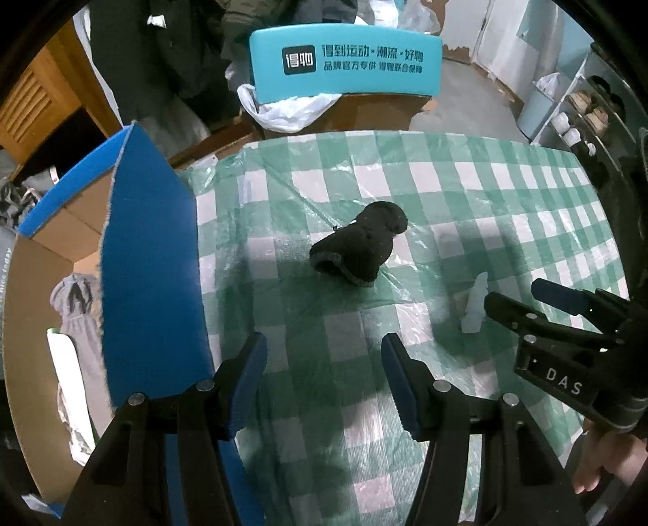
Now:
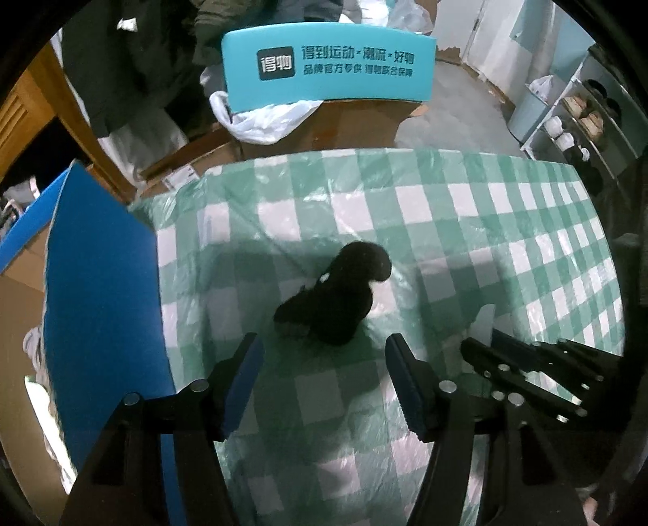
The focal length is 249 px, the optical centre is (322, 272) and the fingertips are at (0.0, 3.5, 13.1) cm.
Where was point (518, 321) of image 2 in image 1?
[523, 285]
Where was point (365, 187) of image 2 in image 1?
[383, 162]
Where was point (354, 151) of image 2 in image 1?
[373, 132]
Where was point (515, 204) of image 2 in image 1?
[517, 183]
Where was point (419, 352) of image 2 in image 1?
[434, 302]
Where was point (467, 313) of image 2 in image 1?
[475, 272]
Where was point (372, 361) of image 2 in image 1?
[392, 305]
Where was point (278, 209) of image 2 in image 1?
[308, 176]
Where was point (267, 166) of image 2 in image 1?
[298, 142]
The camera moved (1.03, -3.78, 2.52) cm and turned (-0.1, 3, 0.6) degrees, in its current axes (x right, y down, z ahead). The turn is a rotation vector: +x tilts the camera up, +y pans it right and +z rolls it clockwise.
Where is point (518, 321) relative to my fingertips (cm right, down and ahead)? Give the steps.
Same point in image 1: (523, 285)
Lens distortion: too large to triangulate
Estimated depth ~ 18.5 cm
Right of the camera ~ 19.3 cm
Down from the camera ~ 4.9 cm
Offset = (right, down, depth) - fingertips = (19.3, 4.9, 18.5) - (0.0, 3.5, 13.1) = (19.3, 1.4, 5.4) cm
Would the fingertips close on that exact spot? no
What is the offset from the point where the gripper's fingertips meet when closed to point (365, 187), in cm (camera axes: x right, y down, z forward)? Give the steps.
Same point in image 1: (383, 162)
Lens distortion: too large to triangulate
Estimated depth ~ 19.9 cm
Right of the camera ~ 3.6 cm
Down from the camera ~ -7.1 cm
Offset = (right, down, depth) - fingertips = (3.6, -7.1, 19.9) - (0.0, 3.5, 13.1) = (3.6, -10.6, 6.8) cm
Would the fingertips close on that exact spot? no
